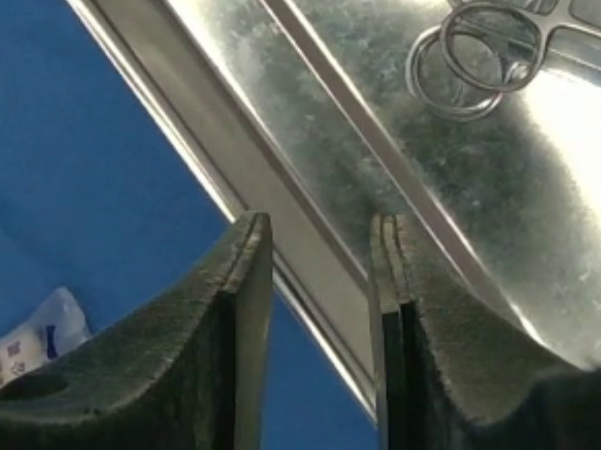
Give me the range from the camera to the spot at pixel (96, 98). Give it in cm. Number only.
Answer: 24.6
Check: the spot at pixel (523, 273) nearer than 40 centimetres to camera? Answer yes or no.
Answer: Yes.
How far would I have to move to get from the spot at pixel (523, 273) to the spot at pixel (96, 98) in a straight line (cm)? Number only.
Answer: 13.6
